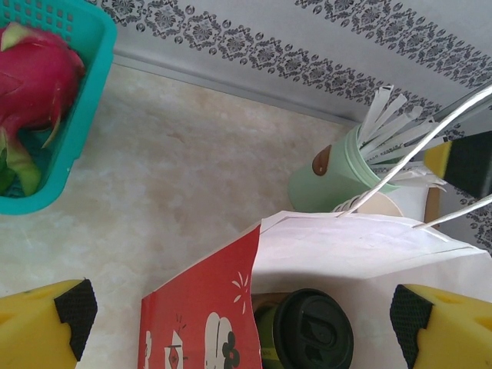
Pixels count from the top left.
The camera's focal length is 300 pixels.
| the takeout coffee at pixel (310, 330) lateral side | right |
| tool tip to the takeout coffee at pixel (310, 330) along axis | 5.0 inches |
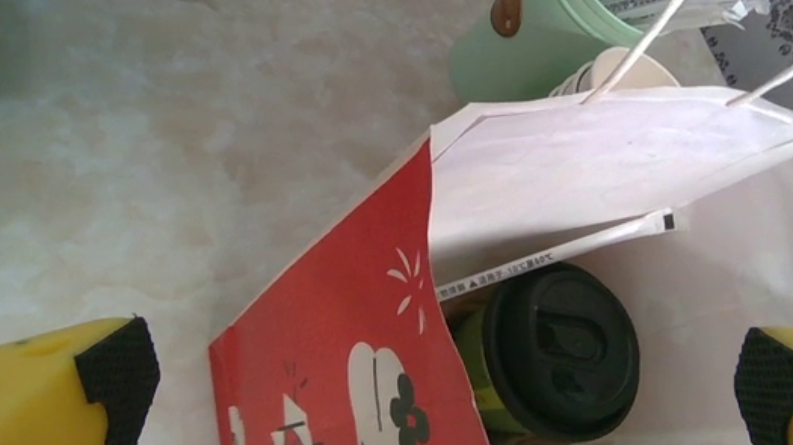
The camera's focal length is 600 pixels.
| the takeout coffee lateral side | right |
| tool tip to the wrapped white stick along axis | 7.1 inches |
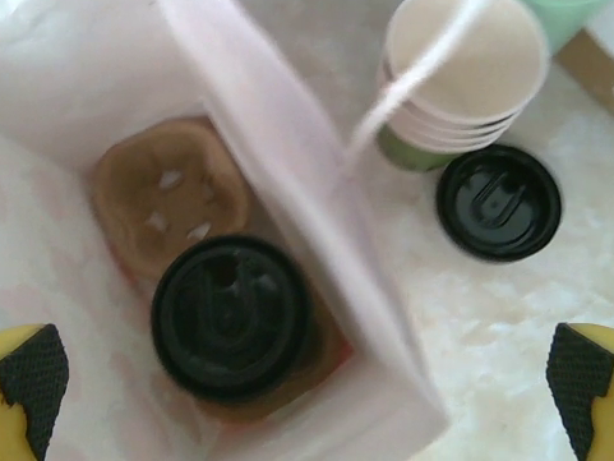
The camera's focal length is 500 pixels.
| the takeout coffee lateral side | left |
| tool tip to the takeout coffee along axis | 5.1 inches |
